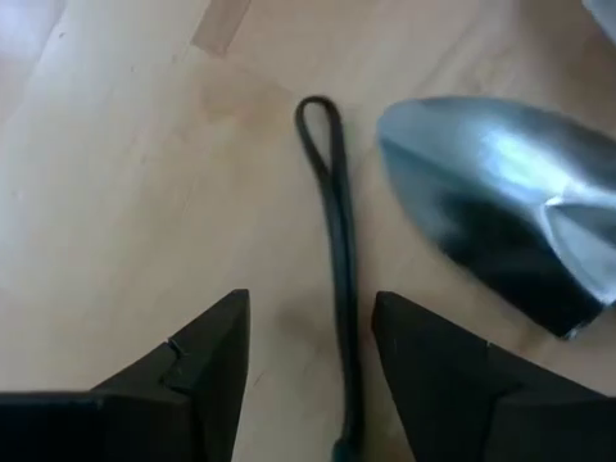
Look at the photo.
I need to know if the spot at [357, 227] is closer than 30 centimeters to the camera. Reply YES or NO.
YES.
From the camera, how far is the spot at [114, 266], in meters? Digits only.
0.117
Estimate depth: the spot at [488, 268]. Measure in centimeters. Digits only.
10.2
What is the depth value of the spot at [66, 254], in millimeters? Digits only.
118
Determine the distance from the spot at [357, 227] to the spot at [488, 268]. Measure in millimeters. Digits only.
33
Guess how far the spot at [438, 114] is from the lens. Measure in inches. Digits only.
4.3
